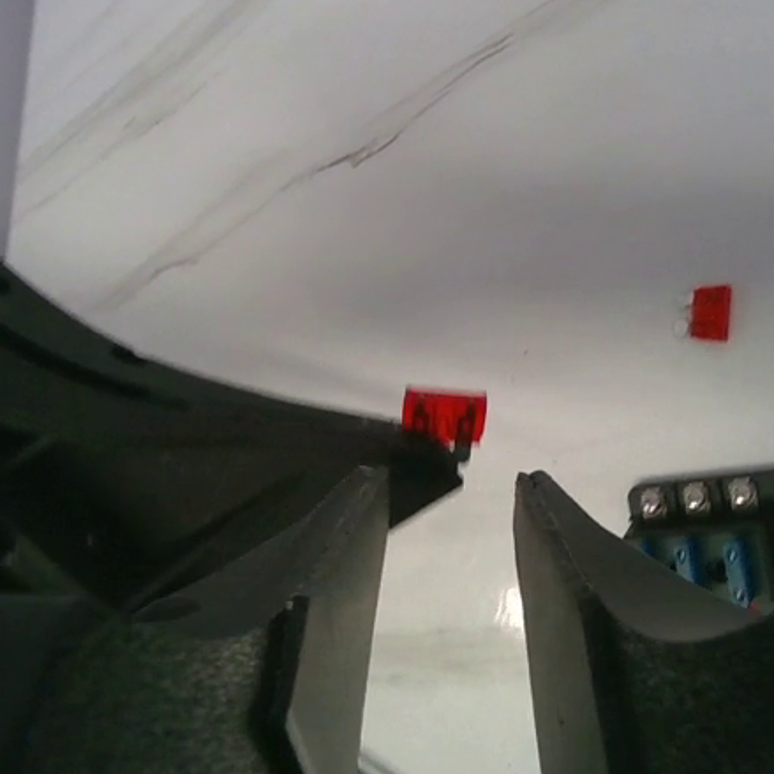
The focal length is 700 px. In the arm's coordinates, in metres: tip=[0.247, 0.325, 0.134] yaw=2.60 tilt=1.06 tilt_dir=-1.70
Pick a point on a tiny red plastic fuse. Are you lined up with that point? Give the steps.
Tiny red plastic fuse: at (445, 415)
Spot straight below the gripper: (645, 465)
Offset right in the picture ≈ -0.005 m
Offset up in the picture ≈ 0.016 m
Picture right, in the arm's axes = (cos(yaw), sin(yaw)) = (cos(2.60), sin(2.60)) = (-0.857, 0.516)
Picture up, in the arm's axes = (-sin(yaw), cos(yaw)) = (-0.516, -0.857)
Move = offset right × picture right + offset up × picture up = -0.005 × (-0.857, 0.516) + 0.016 × (-0.516, -0.857) = (-0.004, -0.016) m
Target = tip + move = (0.247, 0.325) + (-0.004, -0.016) = (0.243, 0.309) m
Distance to move = √((-0.004)² + (-0.016)²) = 0.016 m
Lined up (within 0.02 m)? 0.016 < 0.02, so yes
